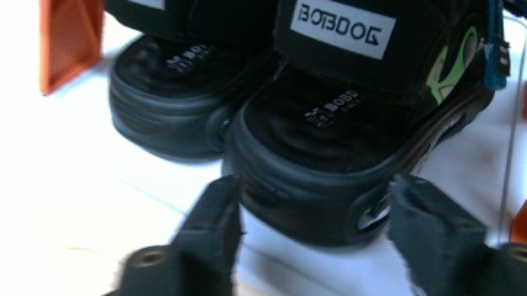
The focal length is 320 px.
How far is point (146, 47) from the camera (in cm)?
15.3
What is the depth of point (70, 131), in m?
0.16
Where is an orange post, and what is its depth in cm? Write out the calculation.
Position in the image: (72, 18)
Edges: (40, 47), (99, 47)
Span in the image = 99 − 40 = 59 px
Real span ≈ 3.0 cm
Distance = focal length × real span / span in the image = 320 × 3.0 / 59 = 16.3 cm
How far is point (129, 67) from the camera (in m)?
0.14
